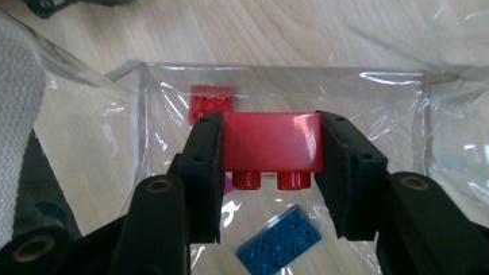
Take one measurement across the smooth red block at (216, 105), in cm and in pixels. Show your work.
True size ~ 3.1 cm
Endpoints: (191, 105), (231, 105)
Size in pixels = 231 - 191 = 40 px
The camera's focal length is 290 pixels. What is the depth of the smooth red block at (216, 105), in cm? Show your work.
Distance = focal length * true size / size in pixels = 290 * 3.1 / 40 = 22.5 cm
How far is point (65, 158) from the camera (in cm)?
25.5
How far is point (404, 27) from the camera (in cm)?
22.9
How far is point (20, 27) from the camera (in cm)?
10.1
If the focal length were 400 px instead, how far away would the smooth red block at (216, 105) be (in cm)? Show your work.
Distance = focal length * true size / size in pixels = 400 * 3.1 / 40 = 31.0 cm
